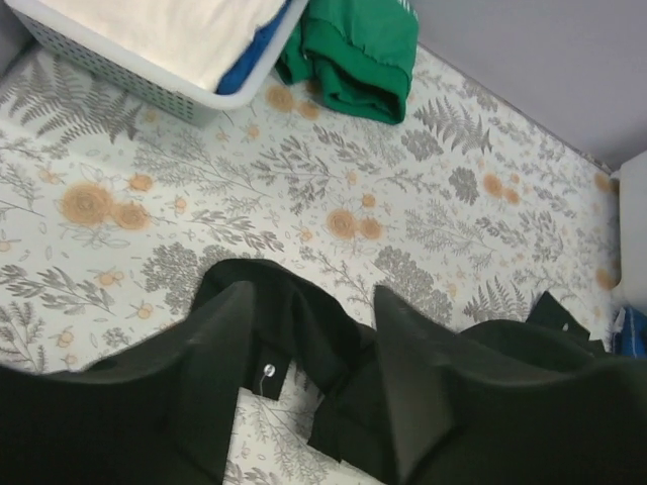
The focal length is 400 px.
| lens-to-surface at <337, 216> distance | 49.5 centimeters |
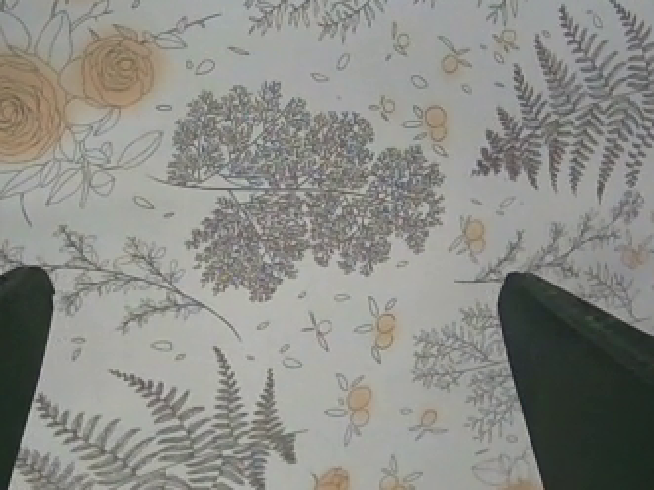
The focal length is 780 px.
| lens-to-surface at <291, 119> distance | 31.4 centimeters |
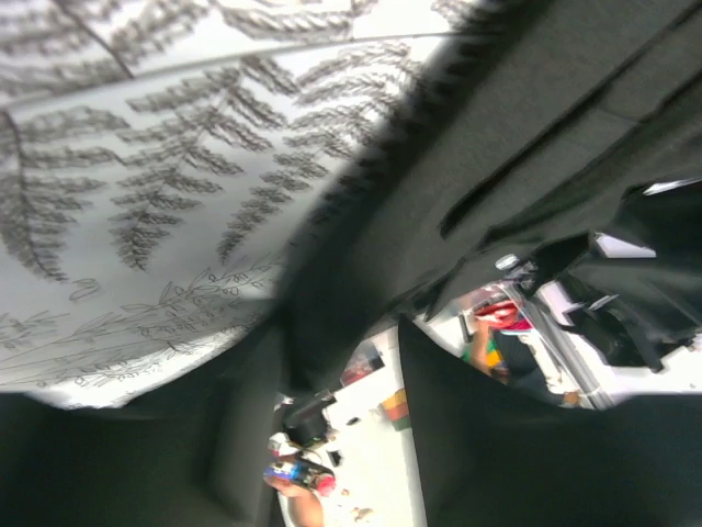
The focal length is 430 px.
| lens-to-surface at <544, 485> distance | 4.1 centimeters |
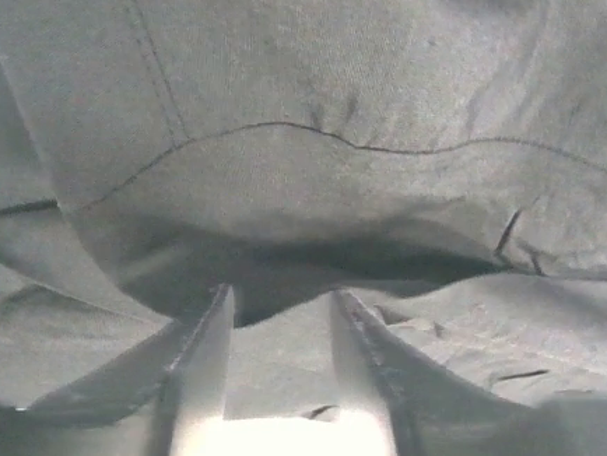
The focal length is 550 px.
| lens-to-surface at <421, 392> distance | 7.9 centimeters |
